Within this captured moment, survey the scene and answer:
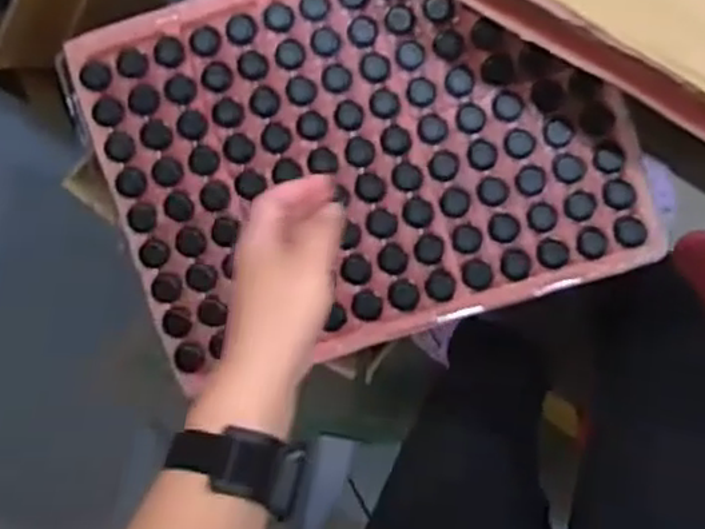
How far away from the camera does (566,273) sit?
0.821 m

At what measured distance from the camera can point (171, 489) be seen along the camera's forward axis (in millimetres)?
488

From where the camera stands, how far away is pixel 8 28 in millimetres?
958

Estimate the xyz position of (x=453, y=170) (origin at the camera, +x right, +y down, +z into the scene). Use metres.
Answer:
(0.098, -0.092, 0.825)

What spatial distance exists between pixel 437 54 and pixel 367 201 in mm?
158

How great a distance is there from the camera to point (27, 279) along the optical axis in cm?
162.8

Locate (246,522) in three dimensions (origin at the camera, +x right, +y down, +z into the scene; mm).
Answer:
(-57, 139, 507)

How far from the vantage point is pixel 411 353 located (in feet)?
4.272

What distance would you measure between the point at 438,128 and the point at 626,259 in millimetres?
216

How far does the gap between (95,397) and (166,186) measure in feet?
3.327

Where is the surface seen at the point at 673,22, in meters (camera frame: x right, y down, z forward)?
(0.184, -0.139, 0.470)

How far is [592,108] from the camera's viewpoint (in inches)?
31.03

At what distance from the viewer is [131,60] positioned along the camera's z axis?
835 millimetres

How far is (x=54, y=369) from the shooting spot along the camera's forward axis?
5.679ft

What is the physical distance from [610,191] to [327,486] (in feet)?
1.405

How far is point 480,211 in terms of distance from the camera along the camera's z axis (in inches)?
32.43

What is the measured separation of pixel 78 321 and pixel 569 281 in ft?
3.716
